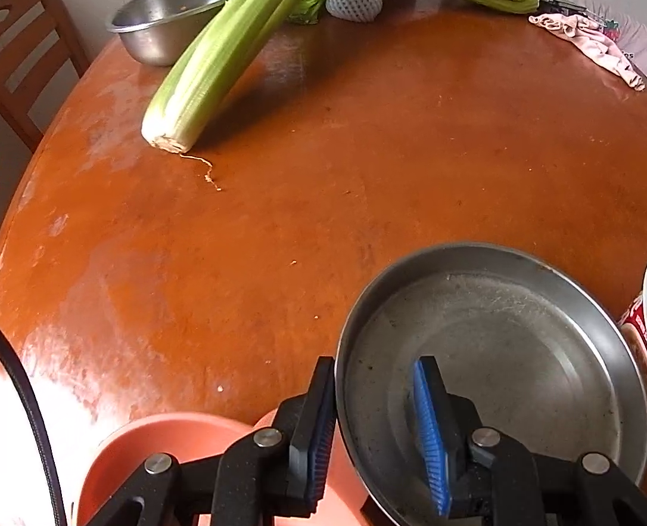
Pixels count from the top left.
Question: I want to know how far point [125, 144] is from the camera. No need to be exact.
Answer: 25 centimeters

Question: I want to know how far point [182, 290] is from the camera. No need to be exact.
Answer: 19 centimeters

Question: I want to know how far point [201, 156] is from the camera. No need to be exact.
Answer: 24 centimeters

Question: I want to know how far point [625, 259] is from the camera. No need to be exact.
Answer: 19 centimeters

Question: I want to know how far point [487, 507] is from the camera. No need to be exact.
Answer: 6 centimeters

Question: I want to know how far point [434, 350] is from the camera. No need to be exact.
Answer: 14 centimeters

